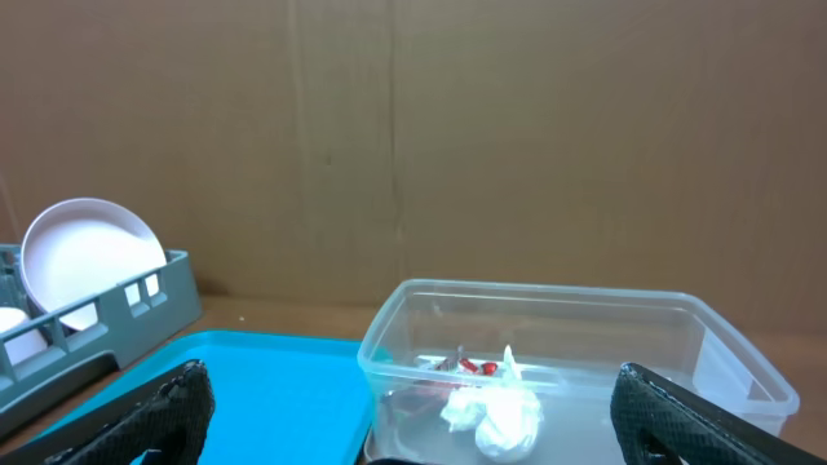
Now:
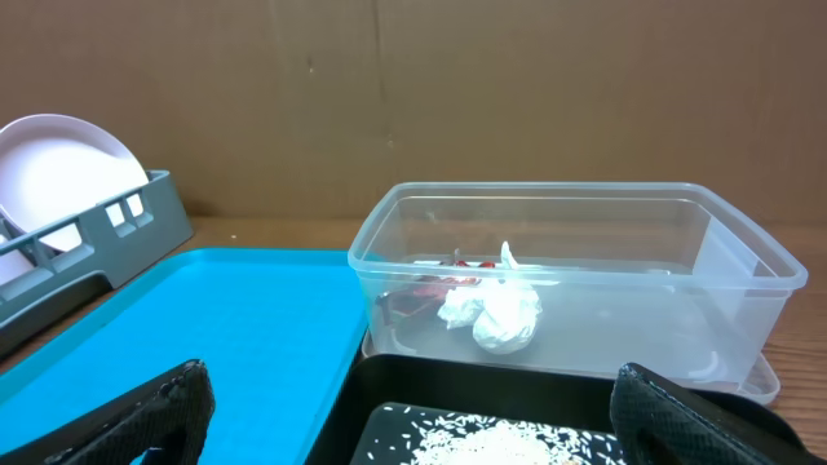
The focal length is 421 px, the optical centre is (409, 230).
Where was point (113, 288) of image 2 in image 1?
[119, 368]
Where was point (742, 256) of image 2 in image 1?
[738, 372]
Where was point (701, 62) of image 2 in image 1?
[688, 177]
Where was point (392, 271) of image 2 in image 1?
[399, 374]
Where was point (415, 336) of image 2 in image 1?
[417, 436]
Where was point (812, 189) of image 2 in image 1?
[805, 298]
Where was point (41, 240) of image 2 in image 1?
[61, 320]
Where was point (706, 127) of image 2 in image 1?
[698, 234]
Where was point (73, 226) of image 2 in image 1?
[92, 306]
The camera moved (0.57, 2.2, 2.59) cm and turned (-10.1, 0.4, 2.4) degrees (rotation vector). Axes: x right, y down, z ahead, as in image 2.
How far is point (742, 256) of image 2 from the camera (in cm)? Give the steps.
Match in image 1: (738, 372)
Lens distortion: small
Corrected for the turn = (738, 372) rotated by (10.1, -0.4, -2.4) degrees = (724, 280)
Shift in y = 280 − 256 = 24 px
Pixels from centre = 280 − 230 = 50 px
Depth = (focal length × move down − pixels from centre × move ahead) ÷ shift = (421 × 2.2 − 50 × 2.59) ÷ 24 = (926.2 − 129.5) ÷ 24 = 796.7 ÷ 24 = 33.2 cm
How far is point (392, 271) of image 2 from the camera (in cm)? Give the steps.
Match in image 1: (399, 374)
Lens distortion: small
Corrected for the turn = (399, 374) rotated by (10.1, -0.4, -2.4) degrees = (401, 295)
Shift in y = 295 − 271 = 24 px
Pixels from centre = 295 − 230 = 65 px
Depth = (focal length × move down − pixels from centre × move ahead) ÷ shift = (421 × 2.2 − 65 × 2.59) ÷ 24 = (926.2 − 168.35) ÷ 24 = 757.85 ÷ 24 = 31.6 cm
